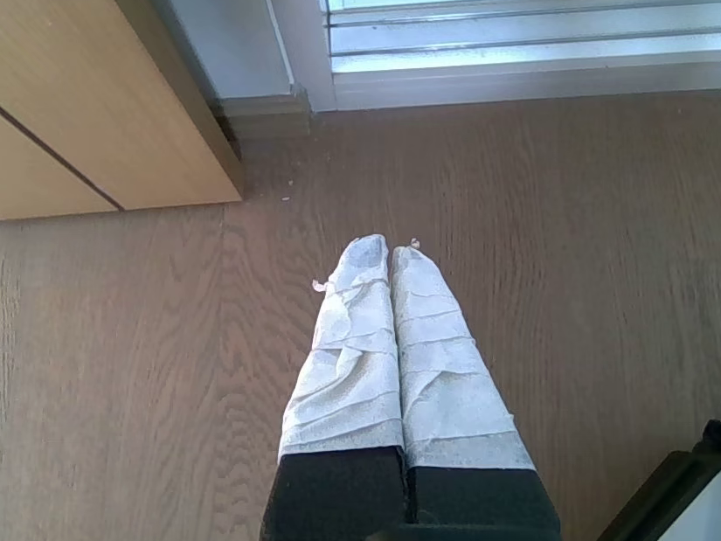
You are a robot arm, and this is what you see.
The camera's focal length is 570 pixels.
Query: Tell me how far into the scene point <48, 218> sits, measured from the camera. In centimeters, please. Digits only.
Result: 74.8
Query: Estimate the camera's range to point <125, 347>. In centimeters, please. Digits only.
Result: 70.0
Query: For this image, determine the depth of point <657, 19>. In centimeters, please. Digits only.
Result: 72.1
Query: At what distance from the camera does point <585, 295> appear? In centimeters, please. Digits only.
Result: 70.2
